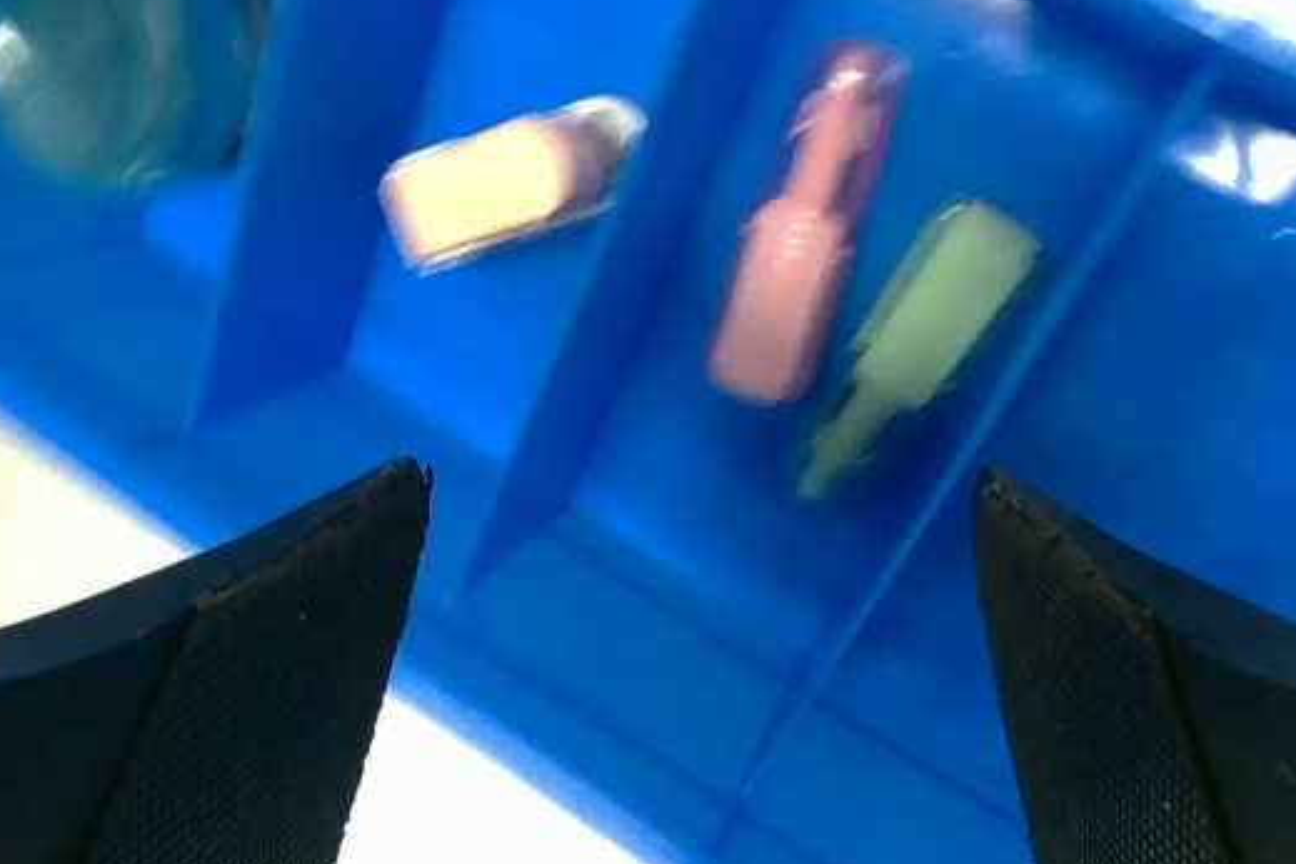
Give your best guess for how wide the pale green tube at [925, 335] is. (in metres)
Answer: It measures about 0.024 m.
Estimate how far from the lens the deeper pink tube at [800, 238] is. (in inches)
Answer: Roughly 8.8 in.
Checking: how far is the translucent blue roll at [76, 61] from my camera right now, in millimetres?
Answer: The translucent blue roll at [76, 61] sits about 200 mm away.
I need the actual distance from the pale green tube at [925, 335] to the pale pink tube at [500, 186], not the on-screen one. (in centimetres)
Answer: About 10.0 cm.
